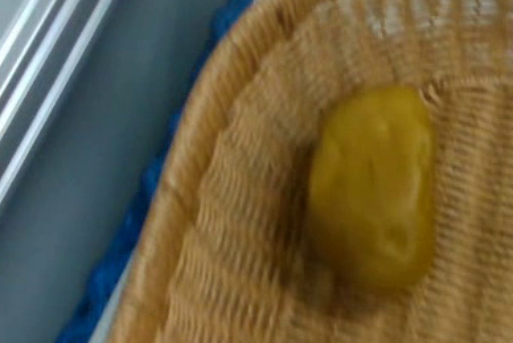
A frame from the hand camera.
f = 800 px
<question>Please tell me how long the yellow potato-like vegetable located at <373, 188> is. Answer in a sentence.</question>
<answer>In the real world, the longest dimension of the yellow potato-like vegetable located at <373, 188> is about 3.5 inches.</answer>
<question>If I'm looking through this camera, how far away is the yellow potato-like vegetable located at <373, 188>? Answer in a sentence.</question>
<answer>In camera coordinates, the yellow potato-like vegetable located at <373, 188> has a depth of 13.1 inches.</answer>
<question>How wide is the yellow potato-like vegetable located at <373, 188>, so I know how far to open the claw? Answer in a sentence.</question>
<answer>The yellow potato-like vegetable located at <373, 188> is roughly 2.1 inches across.</answer>
